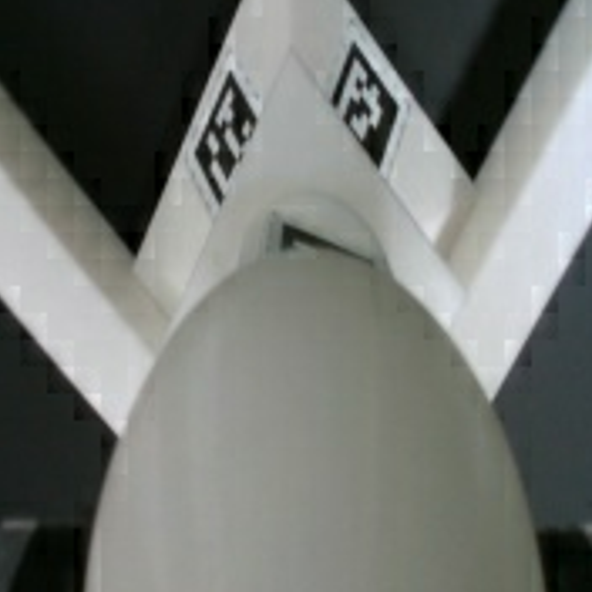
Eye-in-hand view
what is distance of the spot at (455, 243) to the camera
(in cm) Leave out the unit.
18.3

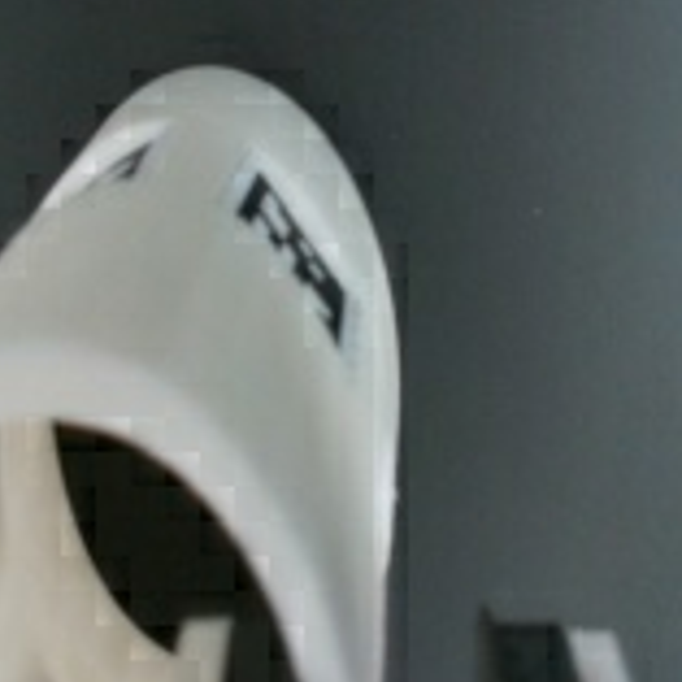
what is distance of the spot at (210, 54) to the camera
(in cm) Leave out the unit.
16.0

